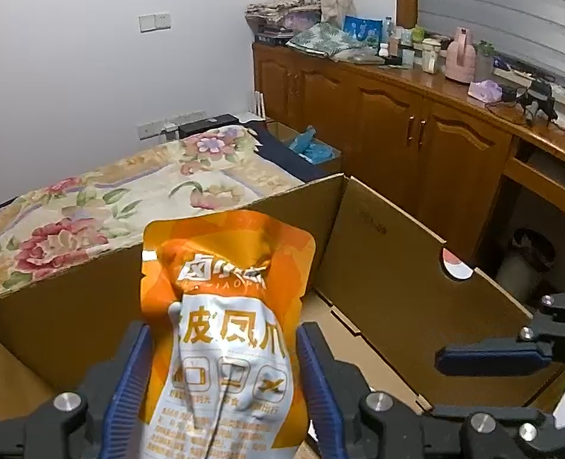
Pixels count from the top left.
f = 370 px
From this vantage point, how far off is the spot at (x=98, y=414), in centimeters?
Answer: It's 6.6 cm away.
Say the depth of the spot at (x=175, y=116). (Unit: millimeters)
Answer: Around 1948 mm.
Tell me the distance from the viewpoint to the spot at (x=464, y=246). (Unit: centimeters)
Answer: Its depth is about 136.1 cm.
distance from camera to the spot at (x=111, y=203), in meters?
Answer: That's 0.977 m.
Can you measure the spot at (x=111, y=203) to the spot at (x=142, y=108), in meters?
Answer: Looks like 1.035 m.
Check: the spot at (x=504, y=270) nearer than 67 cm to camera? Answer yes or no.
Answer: no
